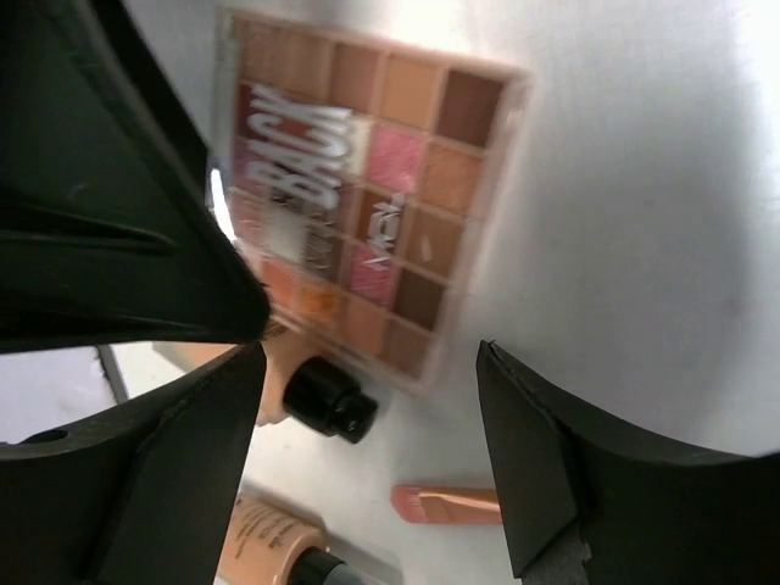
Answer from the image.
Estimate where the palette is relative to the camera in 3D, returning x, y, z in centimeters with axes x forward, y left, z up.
(15.1, 0.9, 4.9)
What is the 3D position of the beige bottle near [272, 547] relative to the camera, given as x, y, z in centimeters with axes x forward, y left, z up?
(20.3, 5.1, -10.7)
